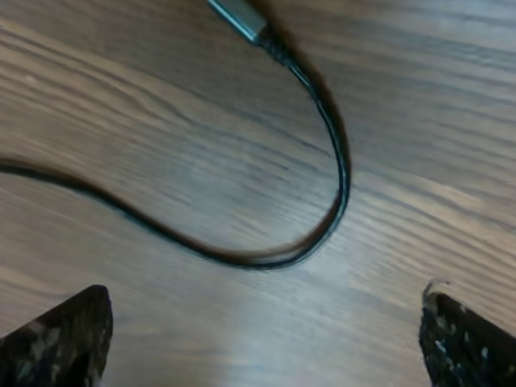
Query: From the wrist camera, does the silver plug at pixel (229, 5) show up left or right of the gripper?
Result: left
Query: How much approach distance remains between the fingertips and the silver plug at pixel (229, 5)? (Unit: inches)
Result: 3.1
